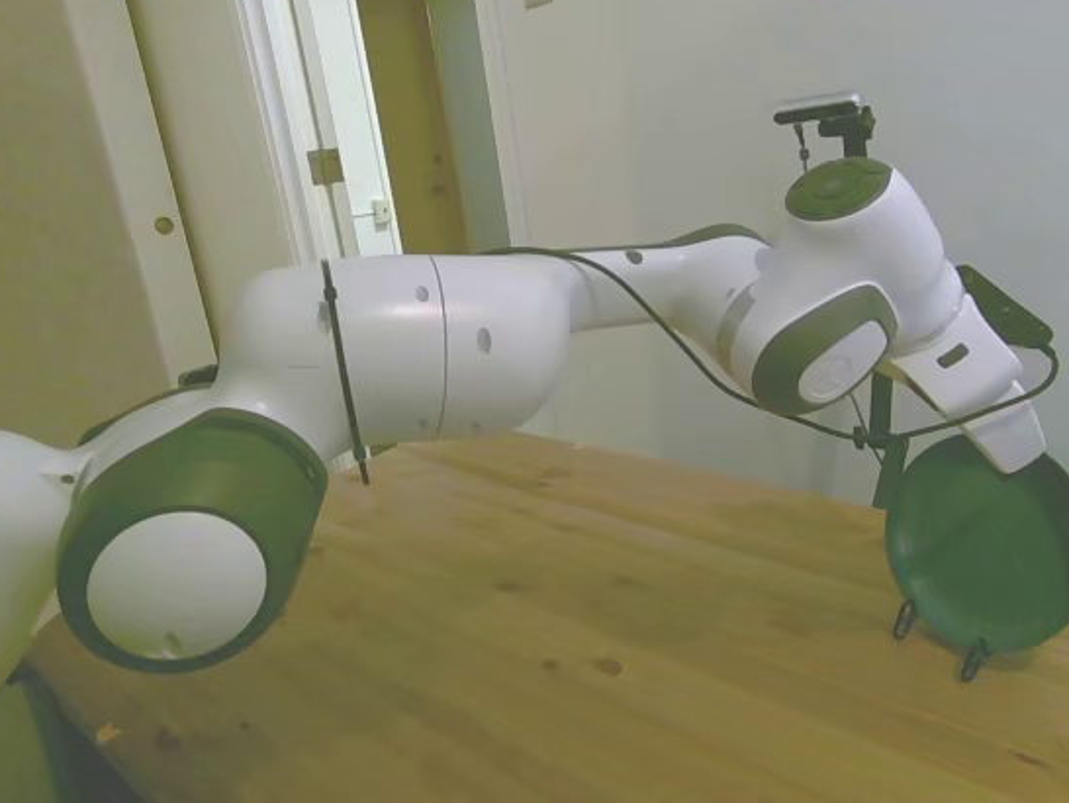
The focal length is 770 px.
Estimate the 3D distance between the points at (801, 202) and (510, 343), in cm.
22.4
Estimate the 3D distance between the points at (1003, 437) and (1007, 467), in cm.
3.0
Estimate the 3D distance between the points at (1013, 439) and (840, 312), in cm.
17.3
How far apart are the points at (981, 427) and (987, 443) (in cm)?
1.4
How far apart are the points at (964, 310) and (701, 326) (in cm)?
18.6
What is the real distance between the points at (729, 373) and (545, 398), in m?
0.16
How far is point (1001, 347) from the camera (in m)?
0.54
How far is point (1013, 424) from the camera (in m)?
0.54
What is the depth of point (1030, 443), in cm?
55.5
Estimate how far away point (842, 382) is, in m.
0.52
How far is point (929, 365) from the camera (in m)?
0.56
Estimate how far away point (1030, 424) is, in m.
0.55
